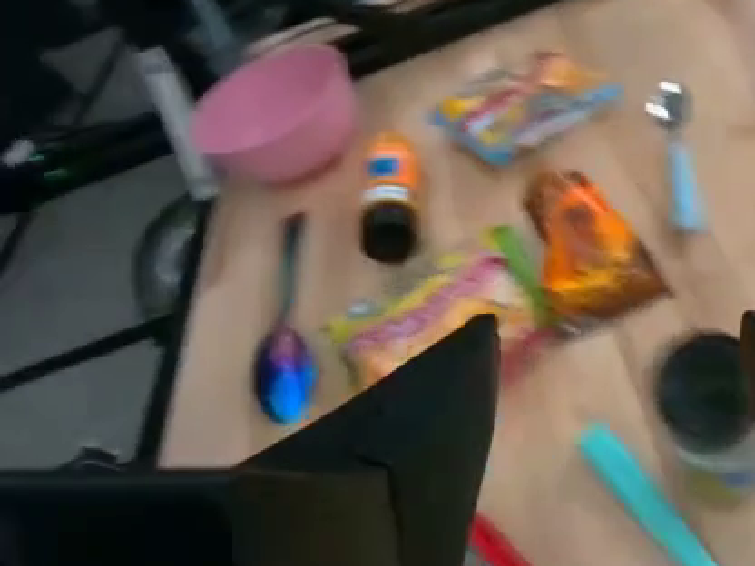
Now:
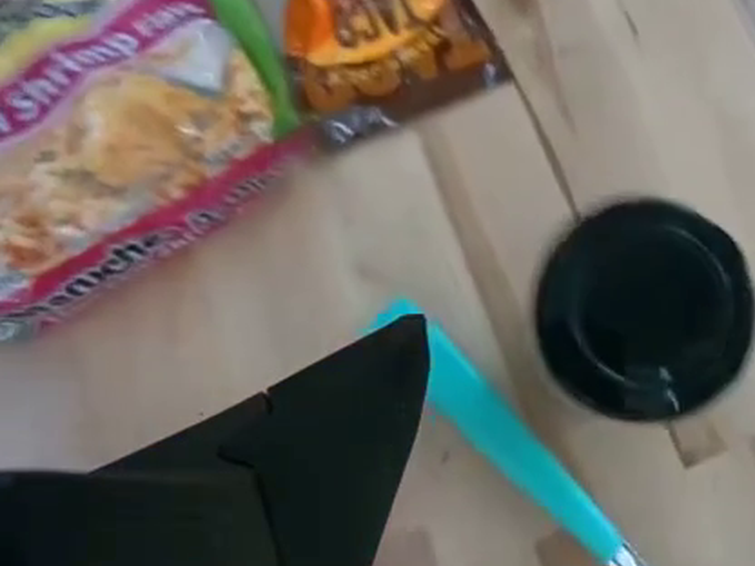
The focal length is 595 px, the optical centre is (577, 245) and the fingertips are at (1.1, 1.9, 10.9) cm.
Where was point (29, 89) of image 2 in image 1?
[430, 309]
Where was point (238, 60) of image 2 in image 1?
[520, 290]
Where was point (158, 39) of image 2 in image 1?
[484, 282]
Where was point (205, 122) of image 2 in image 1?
[503, 322]
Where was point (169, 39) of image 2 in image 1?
[489, 281]
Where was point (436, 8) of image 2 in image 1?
[627, 256]
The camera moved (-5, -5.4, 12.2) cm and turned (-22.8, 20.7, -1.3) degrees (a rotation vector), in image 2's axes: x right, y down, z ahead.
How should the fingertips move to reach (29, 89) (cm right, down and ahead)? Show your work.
In image 1: (430, 309)
Lens distortion: small
Corrected for the turn = (430, 309) rotated by (22.8, -20.7, 1.3) degrees = (152, 46)
Disparity in x = 152 - 29 = 123 px
Pixels from centre = 152 - 577 = -425 px
Depth = (focal length * move right - pixels from centre * move ahead) / disparity = (595 * (-5) - (-425) * 12.2) / 123 = (-2975 - (-5185)) / 123 = 2210 / 123 = 18.0 cm
Right of the camera ~ -16.8 cm
Down from the camera ~ -4.8 cm
Offset = (right, down, depth) - fingertips = (-16.8, -4.8, 18.0) - (1.1, 1.9, 10.9) = (-17.9, -6.7, 7.1) cm
Between the fingers? no
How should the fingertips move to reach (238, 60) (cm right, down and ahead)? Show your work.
In image 1: (520, 290)
Lens distortion: small, but the parallax is too slight for a reliable depth
Depth by eye ~ 19.7 cm
Right of the camera ~ -11.4 cm
Down from the camera ~ -6.2 cm
Offset = (right, down, depth) - fingertips = (-11.4, -6.2, 19.7) - (1.1, 1.9, 10.9) = (-12.5, -8.1, 8.8) cm
Between the fingers? no
